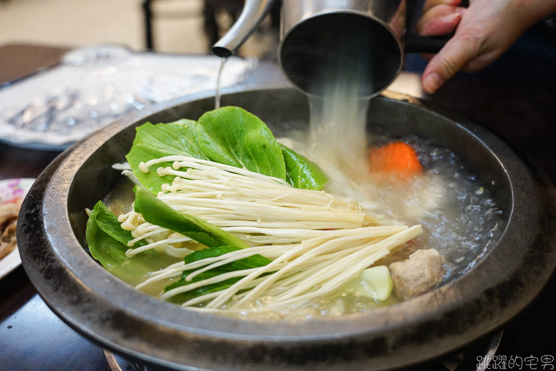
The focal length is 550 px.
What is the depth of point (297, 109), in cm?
42.3
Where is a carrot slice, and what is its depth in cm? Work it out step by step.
Pixel: (394, 159)
Edge pixels: (369, 156), (420, 163)
Span in the image = √((420 - 369)² + (163 - 156)²) = 51 px
Physical span ≈ 3.7 cm
Depth = focal length × physical span / span in the image = 550 × 3.7 / 51 = 39.9 cm
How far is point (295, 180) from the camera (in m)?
0.341
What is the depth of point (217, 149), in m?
0.345
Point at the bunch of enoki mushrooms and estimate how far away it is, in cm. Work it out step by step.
Pixel: (267, 231)
Edge pixels: (120, 215), (419, 233)
Span in the image = √((419 - 120)² + (233 - 215)²) = 300 px
Physical span ≈ 16.3 cm
Depth = focal length × physical span / span in the image = 550 × 16.3 / 300 = 29.9 cm
